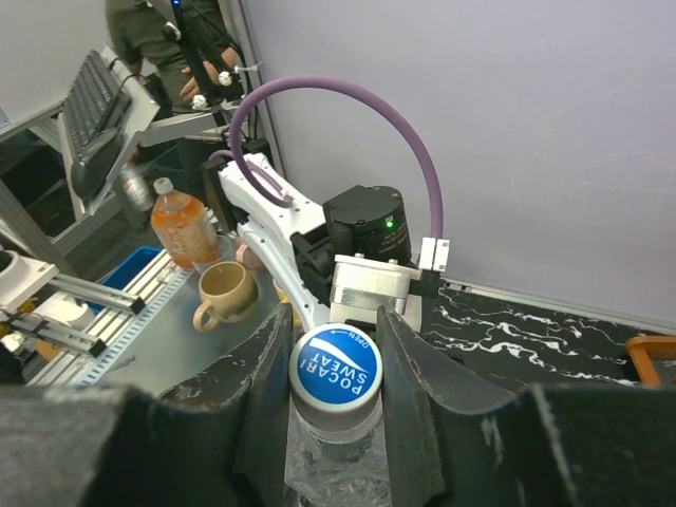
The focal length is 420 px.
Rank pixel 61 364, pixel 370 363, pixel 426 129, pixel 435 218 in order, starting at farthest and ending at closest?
pixel 61 364 → pixel 426 129 → pixel 435 218 → pixel 370 363

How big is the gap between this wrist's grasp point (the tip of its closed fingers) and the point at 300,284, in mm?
379

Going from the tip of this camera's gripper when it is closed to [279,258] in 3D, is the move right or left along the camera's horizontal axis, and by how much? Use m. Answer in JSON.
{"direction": "left", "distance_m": 0.078}

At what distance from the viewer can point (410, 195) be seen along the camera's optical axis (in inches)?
29.36

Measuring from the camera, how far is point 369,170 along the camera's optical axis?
0.748 m

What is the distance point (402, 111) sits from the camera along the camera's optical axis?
2.122 feet

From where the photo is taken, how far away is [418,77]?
602 mm

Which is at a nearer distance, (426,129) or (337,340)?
(337,340)

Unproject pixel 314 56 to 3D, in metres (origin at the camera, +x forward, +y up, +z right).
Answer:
(0.646, 0.316, -0.044)

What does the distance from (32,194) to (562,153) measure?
273.0cm

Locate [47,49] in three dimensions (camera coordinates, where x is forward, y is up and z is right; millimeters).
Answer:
(1864, 952, -1345)

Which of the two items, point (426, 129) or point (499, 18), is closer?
point (499, 18)

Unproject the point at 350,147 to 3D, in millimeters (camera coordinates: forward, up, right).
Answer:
(732, 196, 14)

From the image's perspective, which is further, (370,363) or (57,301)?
(57,301)

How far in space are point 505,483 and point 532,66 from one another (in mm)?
612

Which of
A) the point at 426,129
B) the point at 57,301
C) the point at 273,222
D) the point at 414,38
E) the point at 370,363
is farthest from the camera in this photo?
the point at 57,301

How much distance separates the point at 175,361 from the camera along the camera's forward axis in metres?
0.724

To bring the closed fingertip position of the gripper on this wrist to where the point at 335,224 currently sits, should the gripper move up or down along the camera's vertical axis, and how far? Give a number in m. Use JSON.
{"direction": "up", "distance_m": 0.044}

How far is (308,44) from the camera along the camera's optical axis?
0.637 m

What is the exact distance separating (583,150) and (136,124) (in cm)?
61.4

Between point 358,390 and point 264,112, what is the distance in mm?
693

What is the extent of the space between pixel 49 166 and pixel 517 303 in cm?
269.7

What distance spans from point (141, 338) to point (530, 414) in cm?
85.1

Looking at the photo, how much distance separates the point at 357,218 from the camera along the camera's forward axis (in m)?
0.297

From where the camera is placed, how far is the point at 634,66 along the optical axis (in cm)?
48.7

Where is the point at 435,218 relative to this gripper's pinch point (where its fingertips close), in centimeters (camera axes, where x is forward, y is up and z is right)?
(8.5, 4.2, 5.5)

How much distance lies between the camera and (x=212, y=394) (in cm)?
7.1
